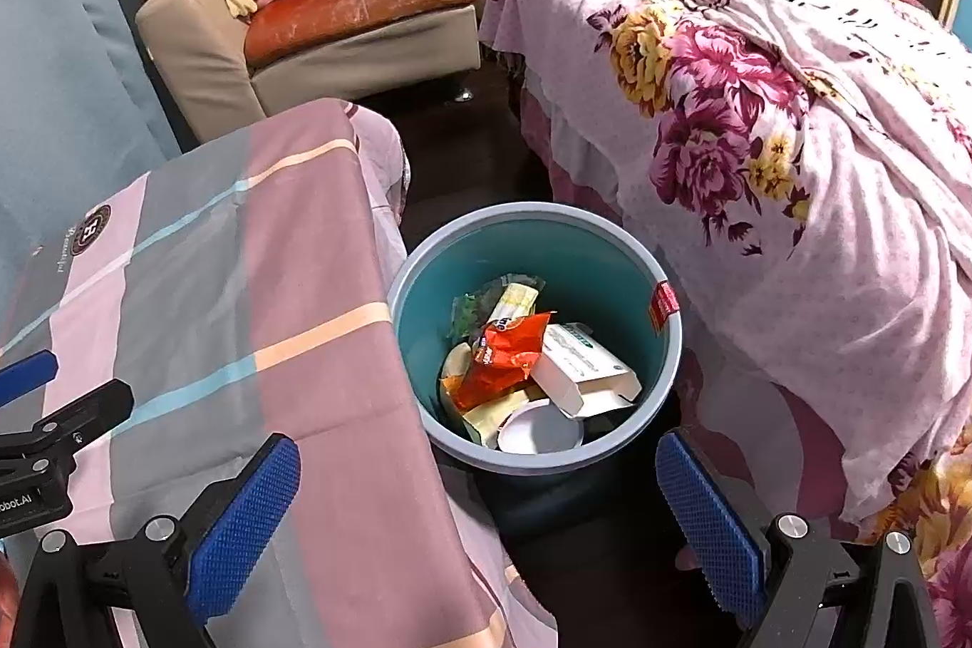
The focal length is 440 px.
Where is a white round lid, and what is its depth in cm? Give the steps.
Pixel: (539, 432)
Edges: (500, 431), (583, 425)
Apparent size = √((583 − 500)² + (431 − 425)²) = 83 px
Actual size ≈ 6.8 cm
Distance = focal length × actual size / apparent size = 440 × 6.8 / 83 = 36.0 cm
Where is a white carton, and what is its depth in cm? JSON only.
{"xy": [581, 370], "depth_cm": 34.9}
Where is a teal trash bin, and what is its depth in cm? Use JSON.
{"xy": [535, 252], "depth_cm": 41.8}
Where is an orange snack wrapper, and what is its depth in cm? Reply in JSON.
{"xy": [502, 356], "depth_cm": 35.3}
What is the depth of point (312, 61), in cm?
96.3
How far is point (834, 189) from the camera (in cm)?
22.2
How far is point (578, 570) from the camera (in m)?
0.590
